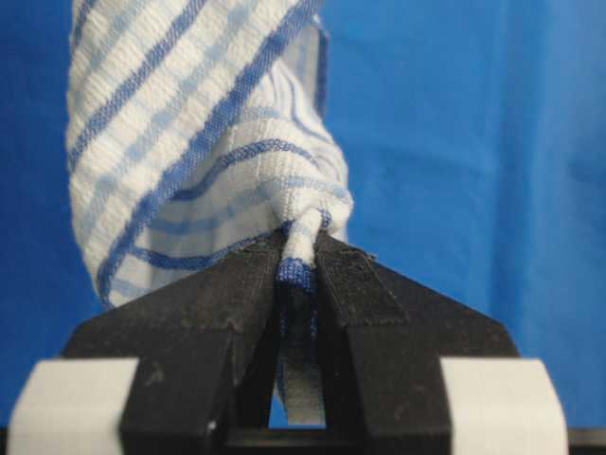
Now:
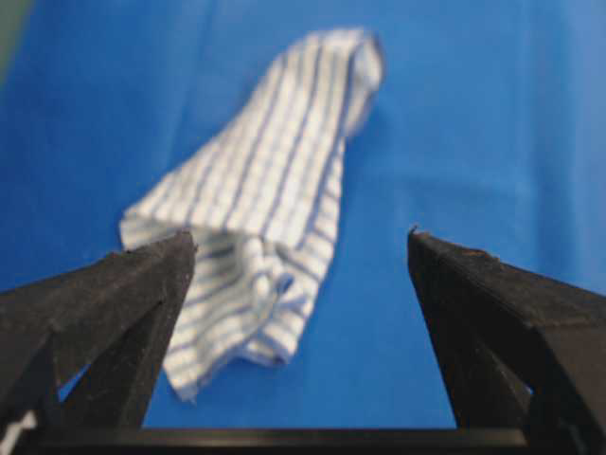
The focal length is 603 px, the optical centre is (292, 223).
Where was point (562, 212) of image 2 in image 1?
[521, 198]
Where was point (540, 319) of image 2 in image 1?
on the gripper
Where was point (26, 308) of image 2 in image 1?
on the gripper
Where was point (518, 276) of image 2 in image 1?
on the gripper
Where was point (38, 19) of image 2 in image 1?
out of view
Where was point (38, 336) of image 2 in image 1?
on the gripper
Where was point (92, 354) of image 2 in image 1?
on the gripper
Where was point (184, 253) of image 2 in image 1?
on the gripper
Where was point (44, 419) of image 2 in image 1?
on the gripper
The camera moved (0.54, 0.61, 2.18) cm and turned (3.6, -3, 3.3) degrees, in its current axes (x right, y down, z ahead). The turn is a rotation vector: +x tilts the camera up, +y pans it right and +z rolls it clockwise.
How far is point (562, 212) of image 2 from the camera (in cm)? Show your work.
Match in image 1: (521, 198)
Lens distortion: small
With the camera's turn undone = (521, 198) rotated by (-3.6, 3, -3.3) degrees = (557, 221)
Disparity in y = 221 - 212 = 9 px, too small to triangulate
Depth by eye: about 43.4 cm
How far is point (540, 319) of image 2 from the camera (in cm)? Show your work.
Match in image 1: it moves with the camera, so can't triangulate
Depth by eye: about 9.5 cm
